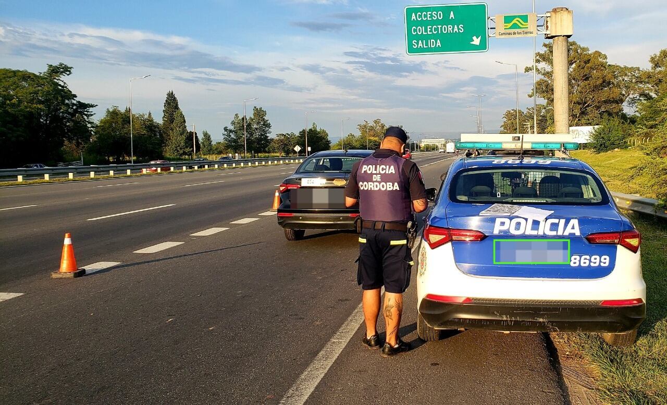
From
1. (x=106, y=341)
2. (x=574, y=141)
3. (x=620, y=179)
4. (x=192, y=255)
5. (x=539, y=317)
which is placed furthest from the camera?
(x=620, y=179)

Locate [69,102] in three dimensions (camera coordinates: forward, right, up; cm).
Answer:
(6350, -2771, 1051)

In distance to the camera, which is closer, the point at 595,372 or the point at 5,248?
the point at 595,372

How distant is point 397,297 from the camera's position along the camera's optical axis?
469 cm

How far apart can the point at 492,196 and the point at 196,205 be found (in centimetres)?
1250

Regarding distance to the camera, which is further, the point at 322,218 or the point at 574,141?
the point at 322,218

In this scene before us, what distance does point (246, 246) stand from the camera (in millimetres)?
9750

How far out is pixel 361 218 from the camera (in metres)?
4.79

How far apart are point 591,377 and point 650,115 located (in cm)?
1026

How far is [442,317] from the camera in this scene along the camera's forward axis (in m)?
4.29

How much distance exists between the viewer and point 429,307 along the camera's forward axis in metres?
4.33

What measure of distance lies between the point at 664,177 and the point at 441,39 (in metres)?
13.3

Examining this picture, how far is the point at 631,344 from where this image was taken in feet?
14.8

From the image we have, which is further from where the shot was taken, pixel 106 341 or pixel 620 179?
pixel 620 179

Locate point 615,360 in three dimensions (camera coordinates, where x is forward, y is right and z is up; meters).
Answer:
(4.26, 1.98, -1.11)

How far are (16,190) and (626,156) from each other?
2982cm

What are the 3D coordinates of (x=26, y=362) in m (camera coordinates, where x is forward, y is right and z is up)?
(4.52, -2.29, -1.20)

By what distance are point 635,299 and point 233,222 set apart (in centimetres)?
969

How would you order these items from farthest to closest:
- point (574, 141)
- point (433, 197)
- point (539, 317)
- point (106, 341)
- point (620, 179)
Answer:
point (620, 179) → point (574, 141) → point (433, 197) → point (106, 341) → point (539, 317)

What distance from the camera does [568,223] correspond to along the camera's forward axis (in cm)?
412

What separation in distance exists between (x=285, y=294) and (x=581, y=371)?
3227 millimetres

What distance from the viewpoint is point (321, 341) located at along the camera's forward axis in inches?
194

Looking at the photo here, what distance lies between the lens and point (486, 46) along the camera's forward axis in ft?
70.4
